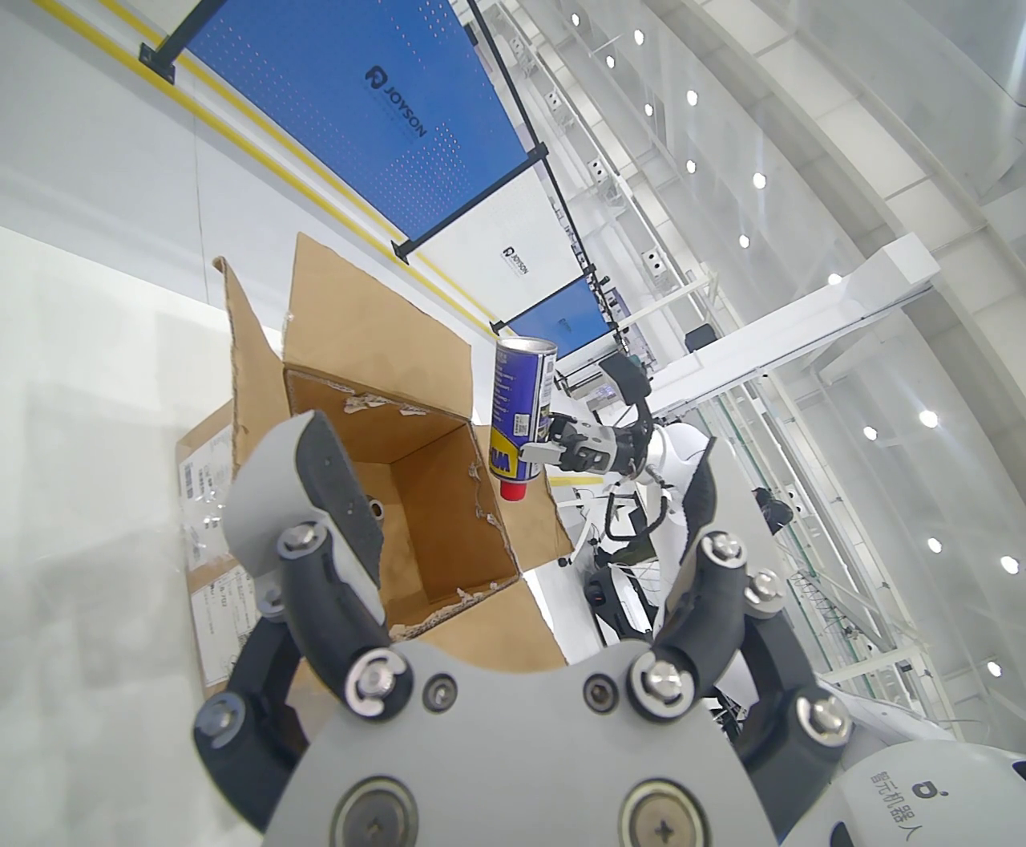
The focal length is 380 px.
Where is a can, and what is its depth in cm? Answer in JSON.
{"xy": [525, 362], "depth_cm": 38.7}
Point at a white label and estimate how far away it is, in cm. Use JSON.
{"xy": [204, 475], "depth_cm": 32.6}
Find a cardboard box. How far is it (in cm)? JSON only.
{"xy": [365, 357], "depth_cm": 38.7}
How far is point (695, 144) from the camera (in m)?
6.729
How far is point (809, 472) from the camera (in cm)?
673.0
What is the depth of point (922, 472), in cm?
571.3
